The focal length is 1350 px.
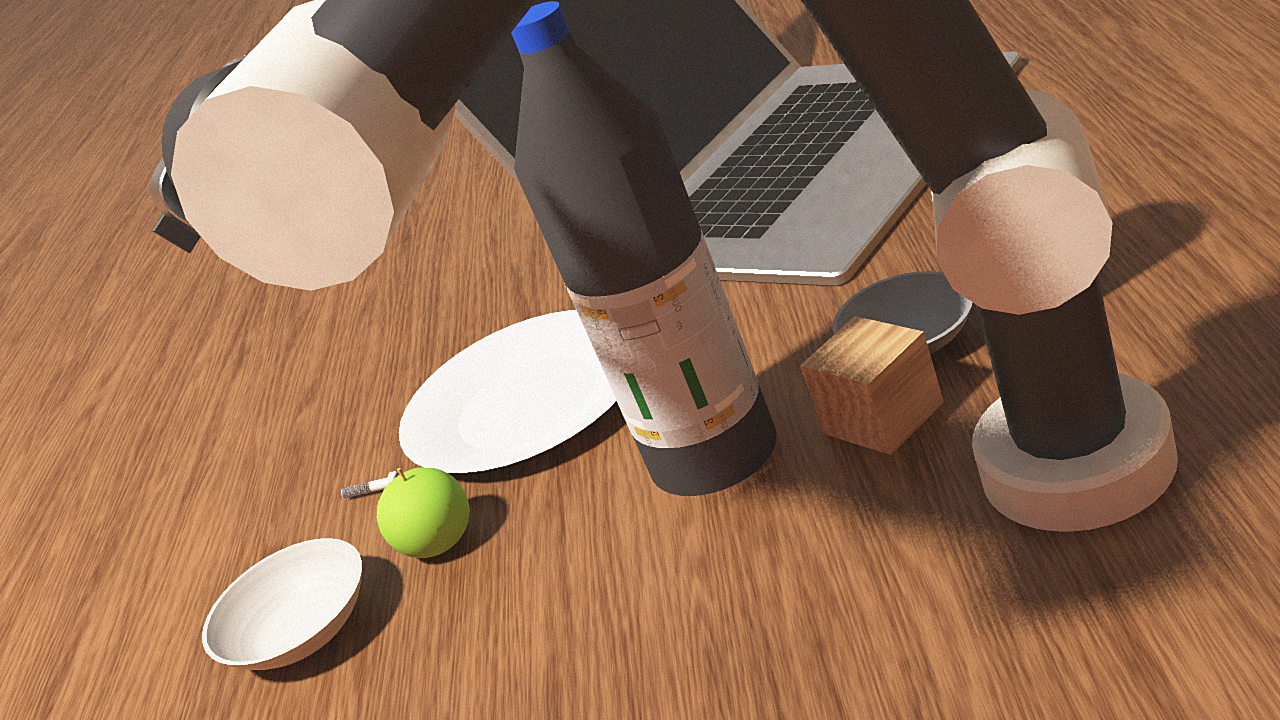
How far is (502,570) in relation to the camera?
2.828 feet

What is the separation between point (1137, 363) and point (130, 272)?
46.45 inches

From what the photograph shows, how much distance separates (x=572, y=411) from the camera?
0.98 metres

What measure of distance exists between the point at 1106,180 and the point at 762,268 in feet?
0.85

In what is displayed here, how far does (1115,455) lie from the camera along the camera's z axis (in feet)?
2.30

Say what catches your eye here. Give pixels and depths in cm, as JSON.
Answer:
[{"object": "bowl", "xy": [284, 606], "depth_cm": 90.5}, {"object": "plate", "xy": [507, 397], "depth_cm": 103.0}]

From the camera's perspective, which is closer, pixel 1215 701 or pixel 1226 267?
pixel 1215 701

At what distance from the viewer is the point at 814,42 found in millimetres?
1418

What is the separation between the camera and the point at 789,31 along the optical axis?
1470 millimetres

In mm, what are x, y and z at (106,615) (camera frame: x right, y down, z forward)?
(-388, 186, 983)

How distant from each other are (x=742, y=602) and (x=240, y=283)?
0.85m

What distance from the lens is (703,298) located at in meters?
0.80

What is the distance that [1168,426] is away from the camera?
71.0cm

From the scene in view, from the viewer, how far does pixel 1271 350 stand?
2.556ft

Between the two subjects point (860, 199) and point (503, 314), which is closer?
point (860, 199)

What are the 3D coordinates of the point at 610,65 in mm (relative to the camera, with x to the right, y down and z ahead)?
(-27, -266, 1220)

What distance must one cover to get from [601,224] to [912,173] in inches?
16.28

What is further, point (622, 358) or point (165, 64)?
point (165, 64)
